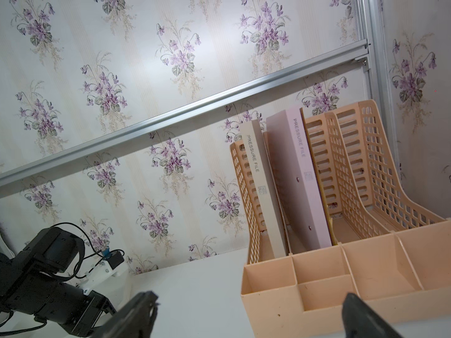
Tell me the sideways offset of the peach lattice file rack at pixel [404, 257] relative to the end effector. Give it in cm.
23.4 right
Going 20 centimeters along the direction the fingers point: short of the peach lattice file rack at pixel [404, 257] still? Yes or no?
No.
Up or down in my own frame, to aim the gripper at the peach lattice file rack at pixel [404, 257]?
down
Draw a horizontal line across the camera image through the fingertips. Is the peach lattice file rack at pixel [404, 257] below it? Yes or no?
No.
